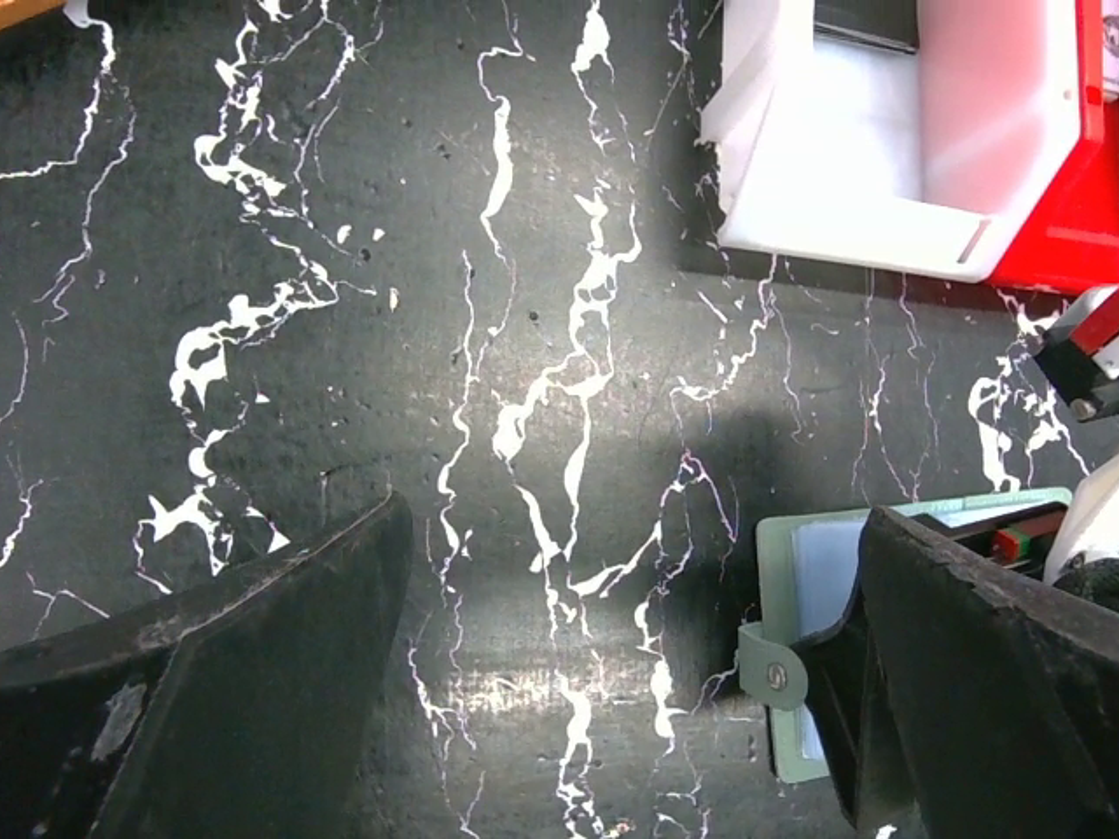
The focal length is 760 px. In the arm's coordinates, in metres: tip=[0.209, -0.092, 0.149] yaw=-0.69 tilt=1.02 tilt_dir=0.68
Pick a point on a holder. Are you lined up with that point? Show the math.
Holder: pixel (798, 579)
Where the gripper would land if it went straight down: (519, 515)
Offset right in the picture ≈ 0.111 m
Offset up in the picture ≈ -0.026 m
Picture right, in the arm's axes = (cos(yaw), sin(yaw)) = (cos(-0.69), sin(-0.69)) = (0.771, -0.637)
Picture up, in the arm's axes = (-sin(yaw), cos(yaw)) = (0.637, 0.771)
Move = offset right × picture right + offset up × picture up = 0.111 × (0.771, -0.637) + (-0.026) × (0.637, 0.771) = (0.069, -0.091) m
New position = tip + move = (0.209, -0.092) + (0.069, -0.091) = (0.278, -0.183) m
Distance to move = √(0.069² + (-0.091)²) = 0.114 m
Lined up (within 0.02 m)? 0.114 ≥ 0.02, so no
